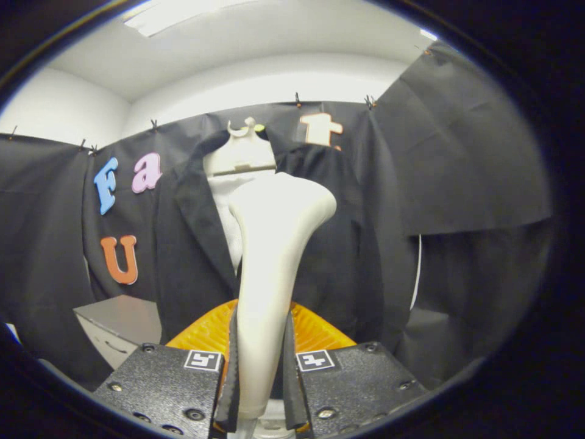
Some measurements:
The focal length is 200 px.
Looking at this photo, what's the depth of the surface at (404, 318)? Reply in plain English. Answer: In this image, the depth of the surface at (404, 318) is roughly 0.683 meters.
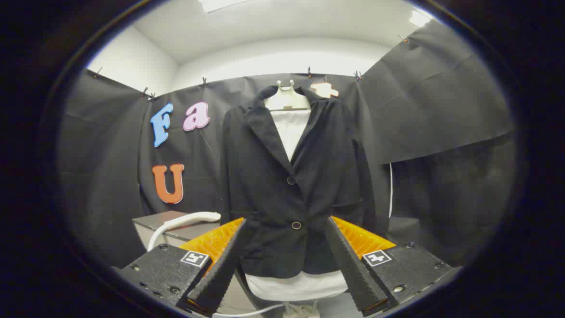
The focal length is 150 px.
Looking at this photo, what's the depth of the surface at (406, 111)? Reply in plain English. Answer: In this image, the depth of the surface at (406, 111) is roughly 0.544 meters.
